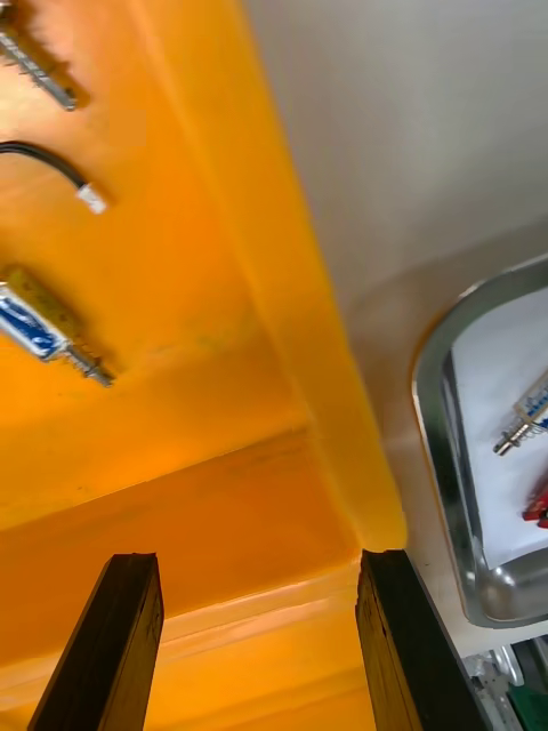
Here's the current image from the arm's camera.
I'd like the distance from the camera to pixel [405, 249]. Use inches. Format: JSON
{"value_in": 6.5}
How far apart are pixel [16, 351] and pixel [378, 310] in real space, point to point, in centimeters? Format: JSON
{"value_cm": 14.0}
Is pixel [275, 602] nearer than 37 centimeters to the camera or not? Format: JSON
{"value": true}
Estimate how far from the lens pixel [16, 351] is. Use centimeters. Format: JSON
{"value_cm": 16.8}
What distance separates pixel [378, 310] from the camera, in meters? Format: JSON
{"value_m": 0.178}
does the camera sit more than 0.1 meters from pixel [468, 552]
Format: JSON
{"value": true}
